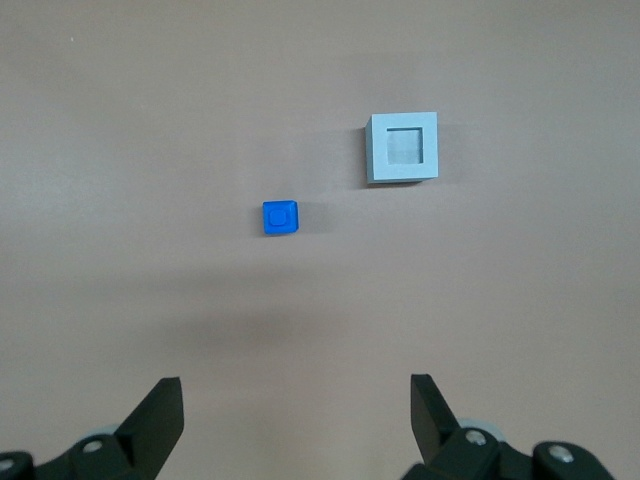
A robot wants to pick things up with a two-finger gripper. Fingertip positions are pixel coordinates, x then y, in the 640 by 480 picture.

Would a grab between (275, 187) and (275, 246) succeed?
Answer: Yes

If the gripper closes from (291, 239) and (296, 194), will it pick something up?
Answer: Yes

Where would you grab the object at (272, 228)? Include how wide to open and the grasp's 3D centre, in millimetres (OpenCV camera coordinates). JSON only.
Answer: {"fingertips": [[259, 217], [303, 216]], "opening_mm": 65, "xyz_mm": [-64, -35, 570]}

